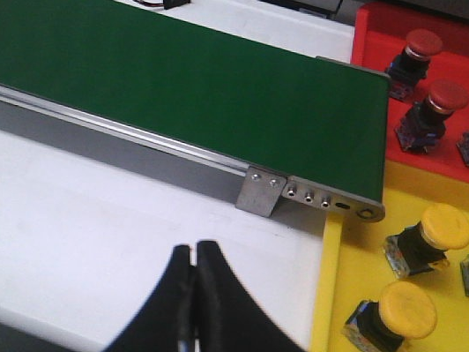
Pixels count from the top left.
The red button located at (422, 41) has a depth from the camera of 45.6 cm.
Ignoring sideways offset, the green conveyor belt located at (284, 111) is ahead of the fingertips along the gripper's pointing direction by 28.5 cm.
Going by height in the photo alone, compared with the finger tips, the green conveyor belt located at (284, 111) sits higher.
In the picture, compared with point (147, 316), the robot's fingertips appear higher.
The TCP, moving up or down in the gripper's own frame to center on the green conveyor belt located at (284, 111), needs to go 2.7 cm down.
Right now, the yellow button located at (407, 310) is 23.5 cm from the gripper tips.
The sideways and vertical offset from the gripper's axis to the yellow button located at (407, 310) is 14.0 cm to the right and 12.6 cm down.
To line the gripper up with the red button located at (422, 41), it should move 23.4 cm to the right and 2.5 cm up.
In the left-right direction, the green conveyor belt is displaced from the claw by 7.8 cm to the right.
